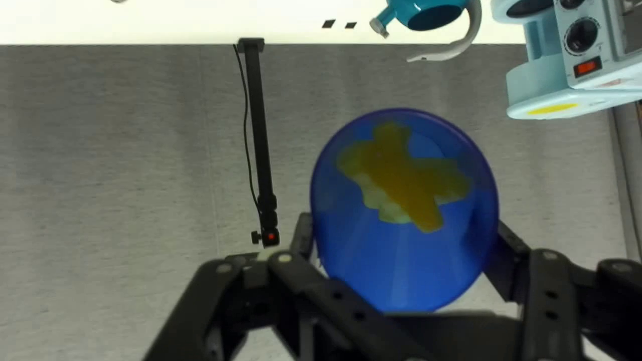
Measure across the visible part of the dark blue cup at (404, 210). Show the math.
Real size ≈ 7.3 cm
Endpoints: (312, 212), (498, 208)
Apparent size = √((498 - 312)² + (212 - 208)²) = 186 px
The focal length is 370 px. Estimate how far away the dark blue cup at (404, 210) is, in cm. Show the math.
Depth = focal length × real size / apparent size = 370 × 7.3 / 186 = 14.5 cm
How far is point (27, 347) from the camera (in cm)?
88.8
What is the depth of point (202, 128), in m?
1.014
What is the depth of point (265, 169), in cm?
64.3
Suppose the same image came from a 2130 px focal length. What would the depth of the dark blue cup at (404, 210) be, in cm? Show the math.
Depth = focal length × real size / apparent size = 2130 × 7.3 / 186 = 83.6 cm
